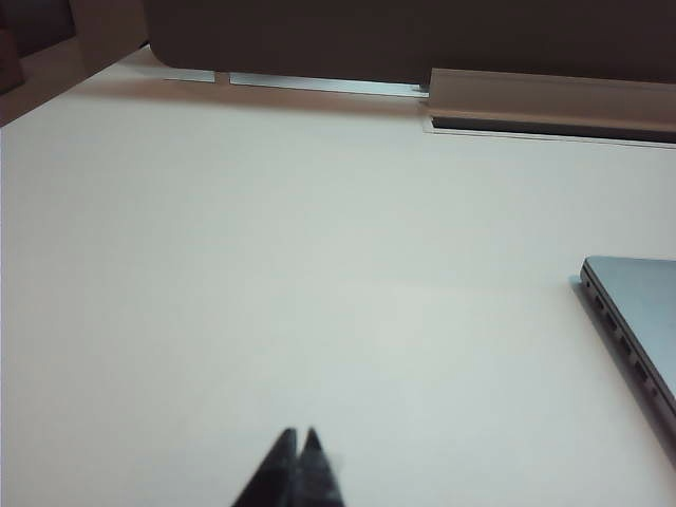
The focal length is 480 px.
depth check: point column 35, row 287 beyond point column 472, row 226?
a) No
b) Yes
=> a
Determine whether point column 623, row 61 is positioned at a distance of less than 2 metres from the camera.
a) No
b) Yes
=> b
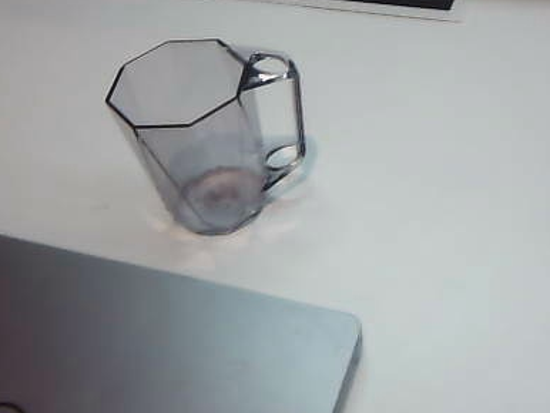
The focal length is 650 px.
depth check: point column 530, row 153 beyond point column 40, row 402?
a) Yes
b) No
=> a
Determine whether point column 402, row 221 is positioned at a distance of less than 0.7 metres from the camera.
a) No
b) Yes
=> b
